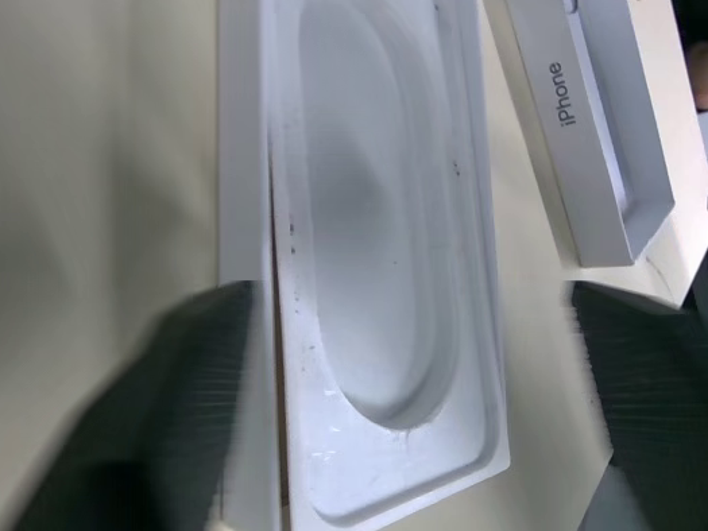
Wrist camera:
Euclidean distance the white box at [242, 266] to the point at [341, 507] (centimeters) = 6
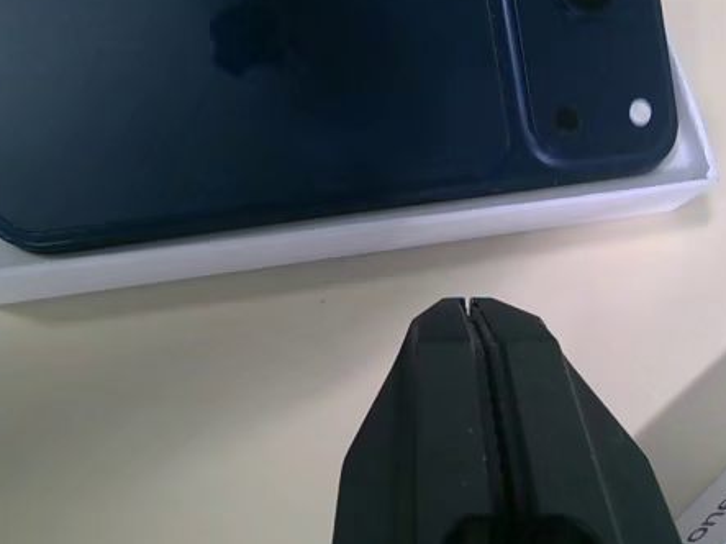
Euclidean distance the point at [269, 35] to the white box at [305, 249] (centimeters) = 5
